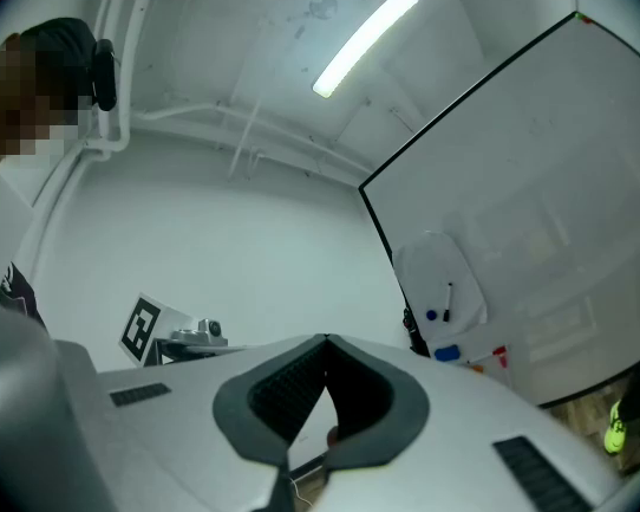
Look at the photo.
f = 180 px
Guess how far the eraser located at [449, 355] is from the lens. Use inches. approximately 15.8 inches
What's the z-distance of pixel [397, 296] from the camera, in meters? approximately 2.724 meters
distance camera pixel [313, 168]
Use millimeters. approximately 2351 millimeters
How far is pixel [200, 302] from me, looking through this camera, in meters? approximately 1.287 meters
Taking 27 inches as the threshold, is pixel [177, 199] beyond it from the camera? yep
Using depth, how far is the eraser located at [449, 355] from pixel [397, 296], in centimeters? approximately 251.4 centimeters
